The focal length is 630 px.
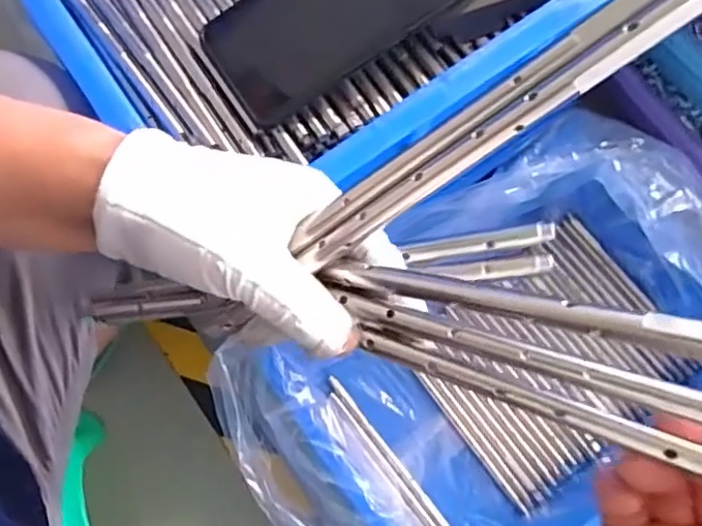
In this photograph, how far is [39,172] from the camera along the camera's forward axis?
0.752ft

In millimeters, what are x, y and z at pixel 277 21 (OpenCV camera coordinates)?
(-45, -143, 365)

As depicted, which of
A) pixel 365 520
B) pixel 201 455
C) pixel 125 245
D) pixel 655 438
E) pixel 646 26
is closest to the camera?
pixel 646 26

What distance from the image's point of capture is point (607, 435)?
21.3cm

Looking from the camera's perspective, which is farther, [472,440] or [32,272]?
[472,440]

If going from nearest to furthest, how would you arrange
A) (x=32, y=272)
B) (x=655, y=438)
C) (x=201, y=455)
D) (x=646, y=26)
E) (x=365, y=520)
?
(x=646, y=26), (x=655, y=438), (x=32, y=272), (x=365, y=520), (x=201, y=455)

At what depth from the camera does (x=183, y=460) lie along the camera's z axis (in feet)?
2.26

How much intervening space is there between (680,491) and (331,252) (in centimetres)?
14.6

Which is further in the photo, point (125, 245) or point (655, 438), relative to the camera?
point (125, 245)

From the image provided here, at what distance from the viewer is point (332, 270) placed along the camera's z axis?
0.24 meters

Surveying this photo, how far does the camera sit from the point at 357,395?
0.70 meters

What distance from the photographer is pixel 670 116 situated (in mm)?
683

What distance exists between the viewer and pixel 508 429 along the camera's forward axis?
69.8 cm

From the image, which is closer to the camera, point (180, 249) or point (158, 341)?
point (180, 249)

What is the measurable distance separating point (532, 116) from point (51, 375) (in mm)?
316

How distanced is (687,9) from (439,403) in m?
0.57

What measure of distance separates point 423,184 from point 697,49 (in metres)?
0.54

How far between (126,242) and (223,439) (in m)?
0.52

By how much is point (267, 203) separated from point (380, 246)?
47 millimetres

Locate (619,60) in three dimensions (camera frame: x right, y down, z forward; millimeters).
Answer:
(77, -59, 192)

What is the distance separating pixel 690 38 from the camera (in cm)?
62.9

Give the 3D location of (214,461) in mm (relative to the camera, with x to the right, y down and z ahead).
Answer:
(-154, 218, 696)

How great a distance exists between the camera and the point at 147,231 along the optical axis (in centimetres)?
22.3
